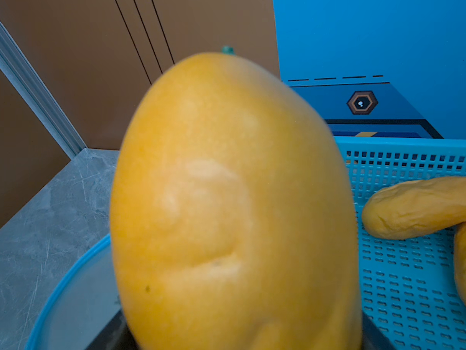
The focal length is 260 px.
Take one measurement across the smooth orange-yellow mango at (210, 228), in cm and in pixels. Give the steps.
True span ≈ 6.5 cm
Edge pixels: (111, 235), (355, 220)
Span in pixels = √((355 − 111)² + (235 − 220)²) = 244 px
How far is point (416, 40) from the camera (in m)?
0.36
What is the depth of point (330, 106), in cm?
45.9
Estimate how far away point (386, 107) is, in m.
0.43
